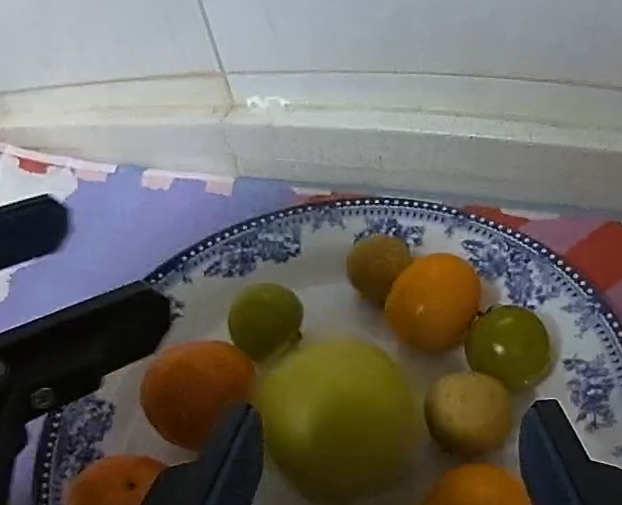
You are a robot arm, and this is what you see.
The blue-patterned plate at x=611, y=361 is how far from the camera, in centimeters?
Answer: 17.2 centimeters
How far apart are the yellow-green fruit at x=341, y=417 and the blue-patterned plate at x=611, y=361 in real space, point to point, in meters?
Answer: 0.093 meters
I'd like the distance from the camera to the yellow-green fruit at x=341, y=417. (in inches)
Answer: 5.9 inches
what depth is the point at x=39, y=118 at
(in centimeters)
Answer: 34.9 centimeters
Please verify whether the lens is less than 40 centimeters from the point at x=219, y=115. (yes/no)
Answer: yes
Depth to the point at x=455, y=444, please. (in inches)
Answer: 6.5 inches
